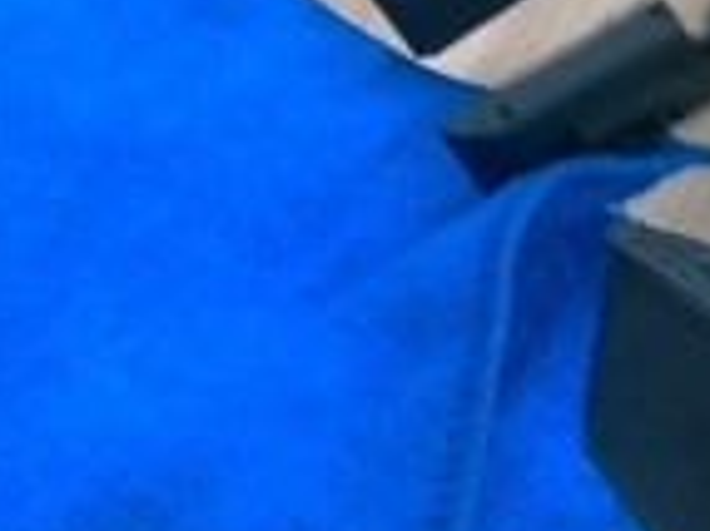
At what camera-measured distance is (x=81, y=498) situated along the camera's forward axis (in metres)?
0.139

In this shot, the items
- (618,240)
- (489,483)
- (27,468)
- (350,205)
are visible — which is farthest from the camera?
(350,205)

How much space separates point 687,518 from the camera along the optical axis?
0.301 feet

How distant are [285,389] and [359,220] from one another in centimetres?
4.0

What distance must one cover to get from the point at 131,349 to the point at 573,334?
76mm

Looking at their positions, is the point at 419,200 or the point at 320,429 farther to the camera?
the point at 419,200

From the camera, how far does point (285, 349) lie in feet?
0.549

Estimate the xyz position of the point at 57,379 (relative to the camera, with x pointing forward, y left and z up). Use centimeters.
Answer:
(15.3, 4.3, -1.7)

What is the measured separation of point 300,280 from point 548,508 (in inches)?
2.03

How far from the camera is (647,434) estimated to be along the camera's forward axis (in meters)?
0.096

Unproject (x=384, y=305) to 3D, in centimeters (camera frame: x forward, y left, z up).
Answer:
(17.3, -0.4, -0.6)

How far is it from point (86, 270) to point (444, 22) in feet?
0.287

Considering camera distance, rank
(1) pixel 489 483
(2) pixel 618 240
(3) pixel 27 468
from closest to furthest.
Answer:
1. (2) pixel 618 240
2. (3) pixel 27 468
3. (1) pixel 489 483

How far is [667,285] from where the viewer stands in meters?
0.093

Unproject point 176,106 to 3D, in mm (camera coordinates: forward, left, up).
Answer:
(194, 33, 29)

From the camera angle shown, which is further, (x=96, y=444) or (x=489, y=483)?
(x=489, y=483)

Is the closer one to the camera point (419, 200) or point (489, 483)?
point (489, 483)

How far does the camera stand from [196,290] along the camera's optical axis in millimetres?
172

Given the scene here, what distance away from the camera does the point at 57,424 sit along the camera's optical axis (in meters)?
0.146

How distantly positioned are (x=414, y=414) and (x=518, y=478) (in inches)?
0.97

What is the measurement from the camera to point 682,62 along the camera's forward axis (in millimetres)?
174

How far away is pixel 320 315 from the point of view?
0.572 ft

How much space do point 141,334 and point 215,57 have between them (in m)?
0.066
